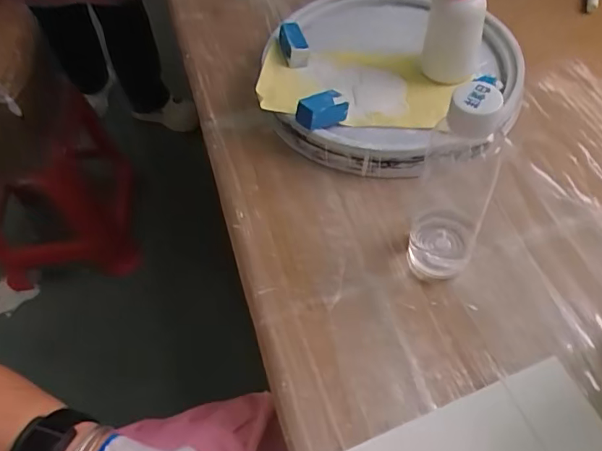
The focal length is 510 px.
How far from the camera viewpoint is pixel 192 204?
1807 millimetres

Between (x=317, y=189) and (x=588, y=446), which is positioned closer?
(x=588, y=446)

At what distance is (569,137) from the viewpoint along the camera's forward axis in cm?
52.4

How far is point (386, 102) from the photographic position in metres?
0.553

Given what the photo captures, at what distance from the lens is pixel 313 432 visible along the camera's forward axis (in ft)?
1.281

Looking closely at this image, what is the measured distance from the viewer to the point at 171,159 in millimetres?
1820

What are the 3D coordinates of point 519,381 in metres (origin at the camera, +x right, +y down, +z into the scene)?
(0.166, 0.119, 0.381)

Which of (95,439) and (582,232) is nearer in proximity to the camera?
(95,439)

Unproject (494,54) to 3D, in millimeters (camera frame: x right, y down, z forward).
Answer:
(229, -202, 592)

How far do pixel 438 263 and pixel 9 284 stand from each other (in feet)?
4.290

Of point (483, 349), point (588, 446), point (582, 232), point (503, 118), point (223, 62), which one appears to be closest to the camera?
point (588, 446)

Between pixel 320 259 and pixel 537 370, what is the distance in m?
0.202

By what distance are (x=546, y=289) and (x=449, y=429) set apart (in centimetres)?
16.2

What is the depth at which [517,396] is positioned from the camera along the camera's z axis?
0.372 meters

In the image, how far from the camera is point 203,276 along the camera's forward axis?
150.6 centimetres

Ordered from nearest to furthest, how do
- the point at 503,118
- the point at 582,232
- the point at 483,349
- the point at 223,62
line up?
the point at 483,349, the point at 582,232, the point at 503,118, the point at 223,62

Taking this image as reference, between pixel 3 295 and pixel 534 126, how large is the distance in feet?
4.500

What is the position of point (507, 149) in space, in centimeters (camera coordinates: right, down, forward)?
(21.4, -7.8, 51.8)

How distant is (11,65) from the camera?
118.2cm

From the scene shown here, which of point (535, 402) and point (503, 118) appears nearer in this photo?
point (535, 402)

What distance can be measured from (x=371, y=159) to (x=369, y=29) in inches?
9.95

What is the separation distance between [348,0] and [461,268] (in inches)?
15.14

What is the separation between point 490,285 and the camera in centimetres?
44.4
